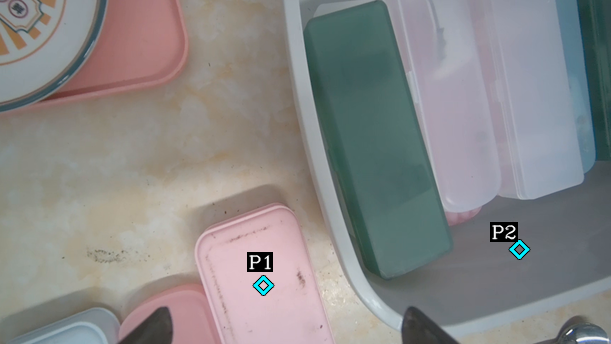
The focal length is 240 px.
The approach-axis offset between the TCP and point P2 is 109 mm.
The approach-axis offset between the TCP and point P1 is 74 mm.
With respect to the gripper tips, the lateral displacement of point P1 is 13 mm to the left.
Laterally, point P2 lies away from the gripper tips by 227 mm to the right.
